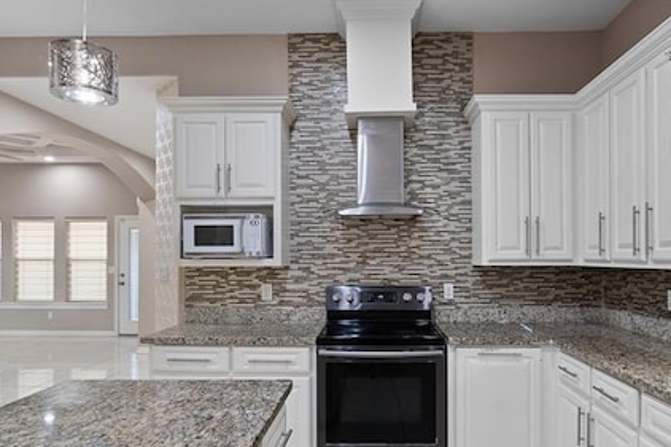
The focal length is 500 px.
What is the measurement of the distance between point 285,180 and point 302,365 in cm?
124

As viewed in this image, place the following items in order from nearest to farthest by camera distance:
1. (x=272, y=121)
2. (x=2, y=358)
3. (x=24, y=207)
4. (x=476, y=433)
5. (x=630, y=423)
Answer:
(x=630, y=423) → (x=476, y=433) → (x=272, y=121) → (x=2, y=358) → (x=24, y=207)

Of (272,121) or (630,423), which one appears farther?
(272,121)

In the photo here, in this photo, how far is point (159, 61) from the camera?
383 cm

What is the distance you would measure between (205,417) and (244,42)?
2995mm

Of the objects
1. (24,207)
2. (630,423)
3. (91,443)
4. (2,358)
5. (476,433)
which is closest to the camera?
(91,443)

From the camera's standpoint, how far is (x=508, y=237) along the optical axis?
123 inches

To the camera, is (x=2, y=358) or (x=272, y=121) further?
(x=2, y=358)

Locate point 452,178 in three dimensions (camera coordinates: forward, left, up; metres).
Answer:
(3.51, -0.84, 0.31)

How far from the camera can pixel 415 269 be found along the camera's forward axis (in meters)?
3.49

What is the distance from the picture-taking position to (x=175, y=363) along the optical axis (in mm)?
2989

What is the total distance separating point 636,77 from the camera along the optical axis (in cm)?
238

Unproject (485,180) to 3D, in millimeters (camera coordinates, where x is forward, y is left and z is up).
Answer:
(3142, -966, 272)

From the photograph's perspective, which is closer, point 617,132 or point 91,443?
point 91,443

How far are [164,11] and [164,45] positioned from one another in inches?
15.4

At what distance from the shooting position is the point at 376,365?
282 cm

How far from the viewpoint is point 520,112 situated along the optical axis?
10.3ft

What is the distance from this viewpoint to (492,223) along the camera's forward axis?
313 cm

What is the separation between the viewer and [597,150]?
2808mm

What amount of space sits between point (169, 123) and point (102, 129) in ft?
8.22

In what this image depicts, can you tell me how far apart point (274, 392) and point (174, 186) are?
2002 millimetres

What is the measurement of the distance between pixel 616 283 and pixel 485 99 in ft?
4.91

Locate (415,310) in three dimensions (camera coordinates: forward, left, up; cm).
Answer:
(339, -56, -61)
